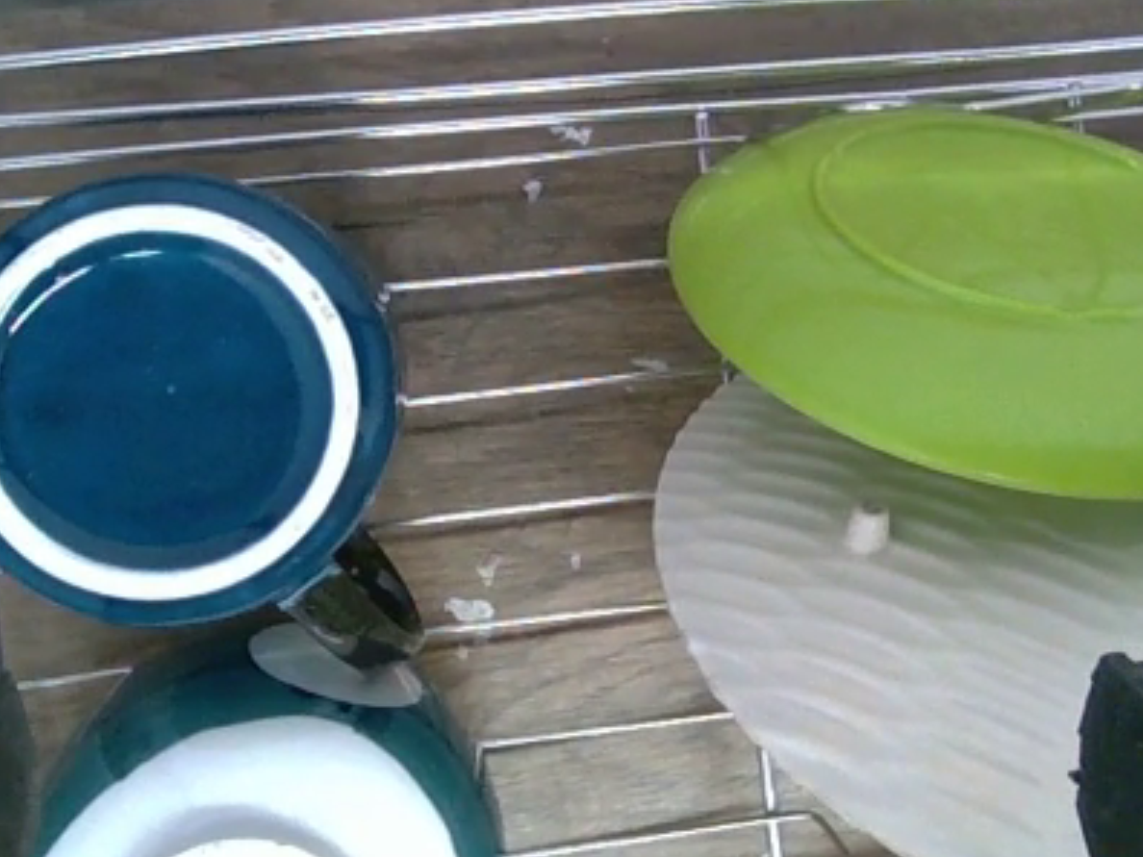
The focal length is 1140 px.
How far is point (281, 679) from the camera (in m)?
0.246
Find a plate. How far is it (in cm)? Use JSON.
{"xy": [1020, 304], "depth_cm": 23.3}
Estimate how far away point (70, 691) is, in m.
0.303
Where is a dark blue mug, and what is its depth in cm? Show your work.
Location: (163, 367)
Edge pixels: (142, 176), (183, 622)
Size in the image = √((183 - 142)² + (622 - 176)²) = 448 px
Actual size ≈ 7.9 cm
Distance from the camera = focal length · actual size / size in the image = 1140 · 7.9 / 448 = 20.1 cm
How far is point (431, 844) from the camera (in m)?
0.237
